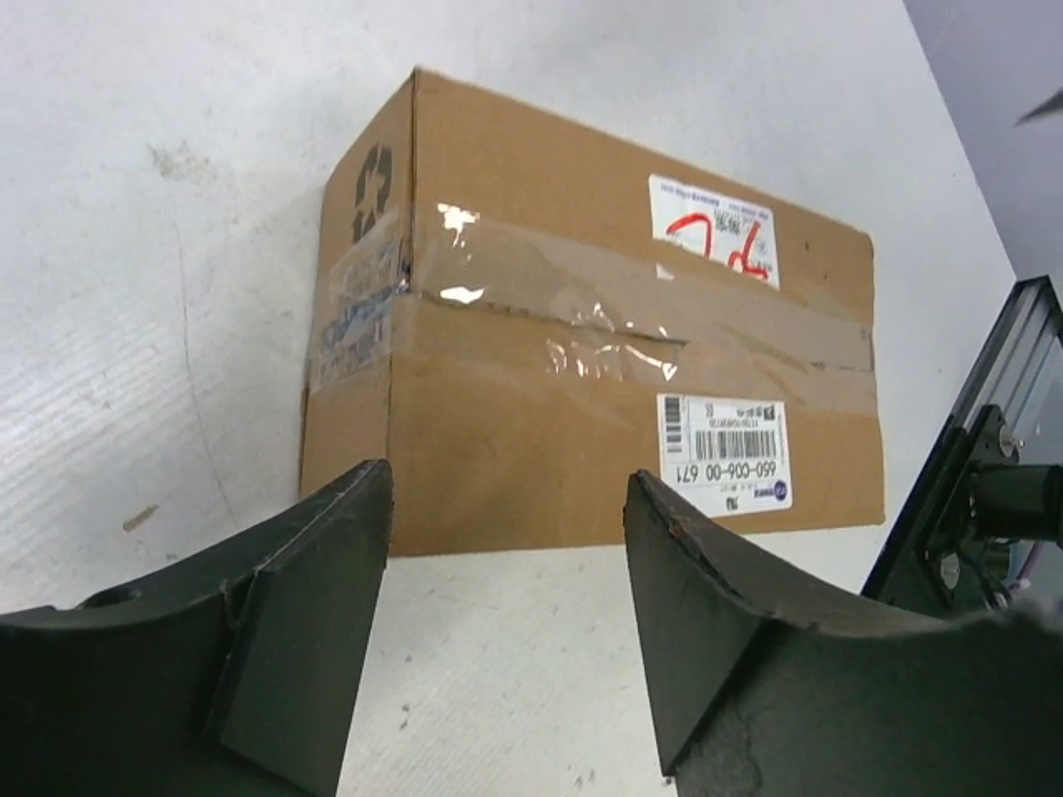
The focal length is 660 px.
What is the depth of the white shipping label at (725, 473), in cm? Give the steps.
True size ≈ 4.5 cm
Opposite edges: (722, 399), (727, 517)
Size in pixels = √((727 - 722)² + (517 - 399)²) = 118 px
Distance = focal length · true size / size in pixels = 660 · 4.5 / 118 = 25.2 cm
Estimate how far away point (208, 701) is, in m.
0.067
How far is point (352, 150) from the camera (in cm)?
23.7
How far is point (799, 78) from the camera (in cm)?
47.2
